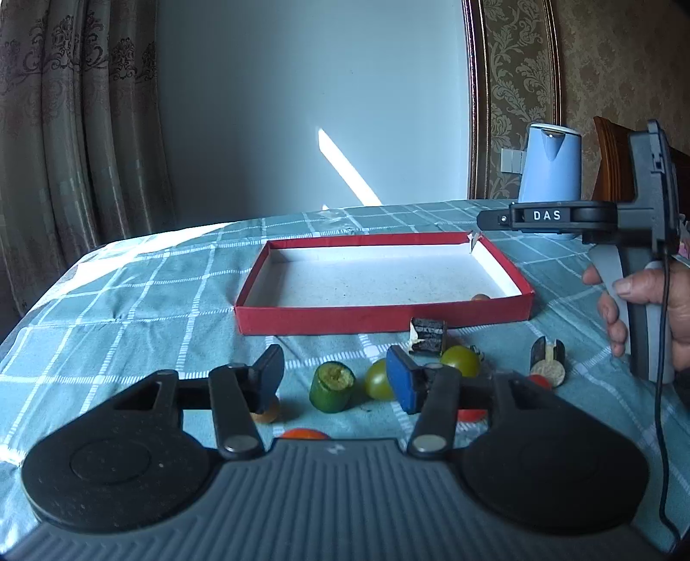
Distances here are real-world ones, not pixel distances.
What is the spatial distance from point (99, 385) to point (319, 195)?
1.10 meters

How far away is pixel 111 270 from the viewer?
1.548 ft

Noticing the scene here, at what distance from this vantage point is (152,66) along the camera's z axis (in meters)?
0.97

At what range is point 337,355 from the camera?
0.941 feet

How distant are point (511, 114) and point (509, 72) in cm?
16.5

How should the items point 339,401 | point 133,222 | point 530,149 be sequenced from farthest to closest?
point 133,222
point 530,149
point 339,401

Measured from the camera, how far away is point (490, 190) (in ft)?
3.55

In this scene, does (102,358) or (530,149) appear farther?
(530,149)

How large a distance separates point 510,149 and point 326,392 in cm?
116.3

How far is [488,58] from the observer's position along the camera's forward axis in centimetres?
86.8

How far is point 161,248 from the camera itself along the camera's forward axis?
0.55m

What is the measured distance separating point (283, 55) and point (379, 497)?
1.30 metres

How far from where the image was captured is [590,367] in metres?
0.23

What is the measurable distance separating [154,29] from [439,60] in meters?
1.18

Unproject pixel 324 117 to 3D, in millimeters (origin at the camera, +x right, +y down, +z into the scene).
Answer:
(-45, -580, 1104)

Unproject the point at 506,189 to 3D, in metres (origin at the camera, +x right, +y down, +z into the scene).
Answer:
(0.650, -0.319, 1.074)

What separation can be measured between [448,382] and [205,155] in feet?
4.33

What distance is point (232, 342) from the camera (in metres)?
0.30

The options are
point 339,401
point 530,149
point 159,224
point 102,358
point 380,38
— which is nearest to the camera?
point 339,401

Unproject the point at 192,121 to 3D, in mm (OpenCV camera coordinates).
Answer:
(-581, -614, 1108)

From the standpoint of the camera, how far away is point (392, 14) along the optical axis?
2.983ft

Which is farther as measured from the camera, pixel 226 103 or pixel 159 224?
pixel 159 224

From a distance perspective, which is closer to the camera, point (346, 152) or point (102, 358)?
point (102, 358)
